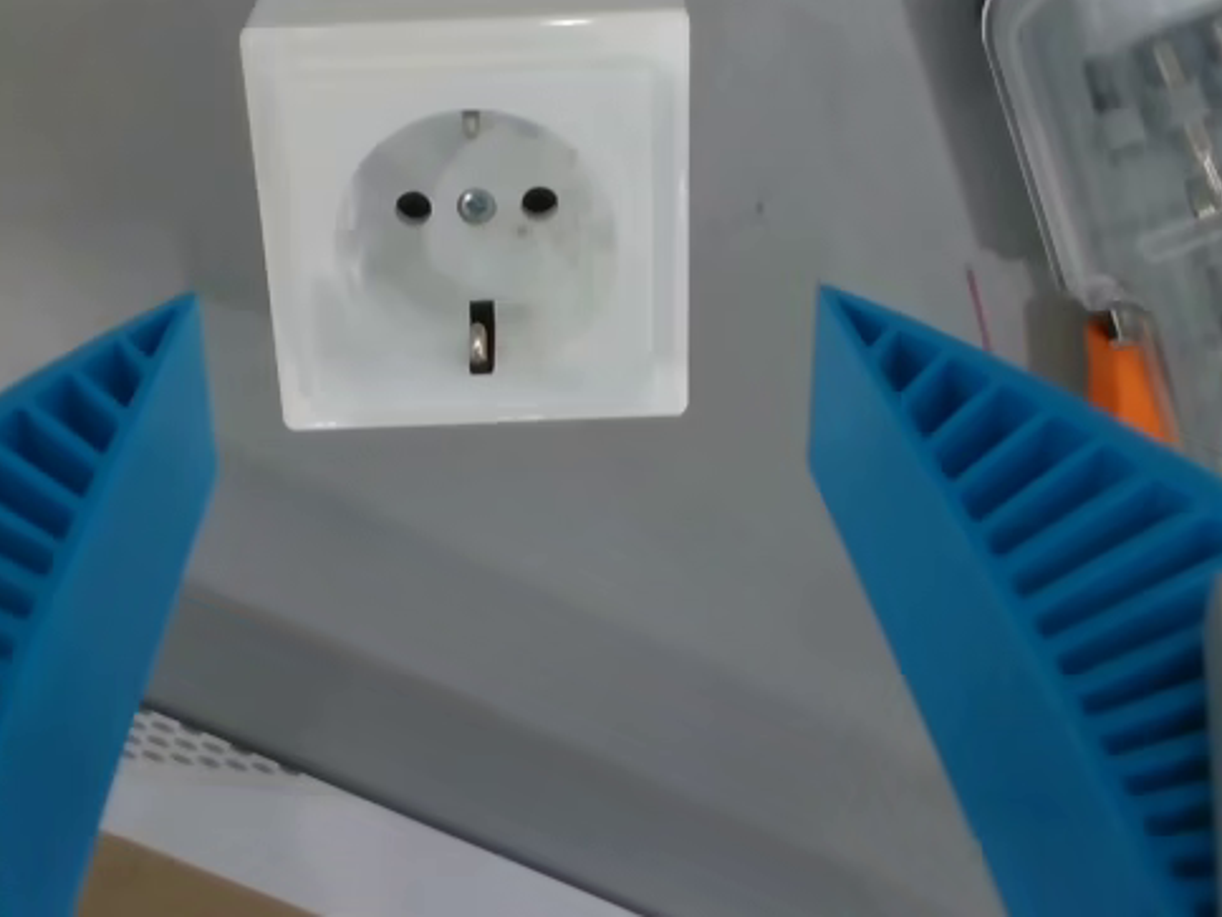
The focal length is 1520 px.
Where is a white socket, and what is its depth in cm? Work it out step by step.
Location: (473, 114)
Endpoints: (259, 196), (685, 179)
Size in the image = sqrt((685 - 259)**2 + (196 - 179)**2) = 426 px
Actual size ~ 6.0 cm
Distance = focal length * actual size / size in the image = 1520 * 6.0 / 426 = 21.4 cm
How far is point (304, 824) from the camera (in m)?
0.30
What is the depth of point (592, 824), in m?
0.32
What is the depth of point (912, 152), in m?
0.26
